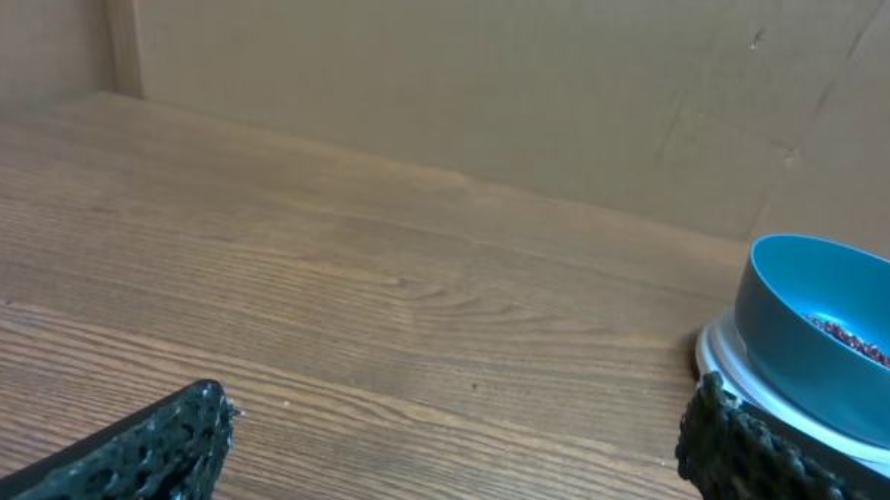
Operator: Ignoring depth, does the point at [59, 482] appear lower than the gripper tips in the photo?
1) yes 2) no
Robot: 1
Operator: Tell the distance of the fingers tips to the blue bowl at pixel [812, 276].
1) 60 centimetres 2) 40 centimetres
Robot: 2
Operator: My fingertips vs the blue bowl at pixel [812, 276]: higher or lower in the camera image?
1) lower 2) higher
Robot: 1
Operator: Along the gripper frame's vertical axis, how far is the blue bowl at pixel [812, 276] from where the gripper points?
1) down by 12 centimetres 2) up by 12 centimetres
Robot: 1
